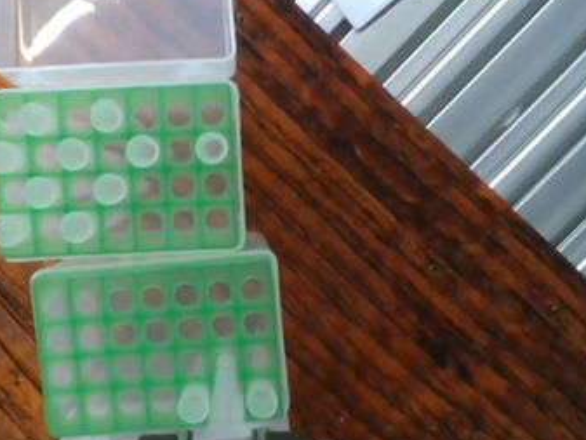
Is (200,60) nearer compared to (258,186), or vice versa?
(200,60)

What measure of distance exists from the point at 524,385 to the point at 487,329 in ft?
0.147

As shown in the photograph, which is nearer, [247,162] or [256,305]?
[256,305]

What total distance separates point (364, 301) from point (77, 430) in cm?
21.6

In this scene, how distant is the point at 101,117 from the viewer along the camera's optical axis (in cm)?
37.4

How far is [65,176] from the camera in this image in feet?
1.241

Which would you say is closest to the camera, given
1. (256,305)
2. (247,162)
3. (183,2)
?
(256,305)

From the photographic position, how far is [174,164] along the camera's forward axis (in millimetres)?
385

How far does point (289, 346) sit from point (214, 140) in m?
0.198

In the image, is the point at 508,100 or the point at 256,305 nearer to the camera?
the point at 256,305

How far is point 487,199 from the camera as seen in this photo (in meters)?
0.532

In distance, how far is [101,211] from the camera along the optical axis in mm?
381

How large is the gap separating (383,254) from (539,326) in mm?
114

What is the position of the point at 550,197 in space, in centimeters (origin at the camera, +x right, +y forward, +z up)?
(17.0, 53.7, 1.5)

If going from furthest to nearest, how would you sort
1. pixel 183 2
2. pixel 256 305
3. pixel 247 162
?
pixel 247 162
pixel 183 2
pixel 256 305

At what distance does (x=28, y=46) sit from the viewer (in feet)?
1.397

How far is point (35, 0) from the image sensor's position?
419mm

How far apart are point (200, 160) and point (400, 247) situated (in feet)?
0.632

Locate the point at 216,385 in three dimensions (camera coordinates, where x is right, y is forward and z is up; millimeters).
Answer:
(-38, 388, -82)

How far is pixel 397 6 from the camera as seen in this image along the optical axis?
524 mm

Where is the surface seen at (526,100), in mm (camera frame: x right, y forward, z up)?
(153, 533, 79)

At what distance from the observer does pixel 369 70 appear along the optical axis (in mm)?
525
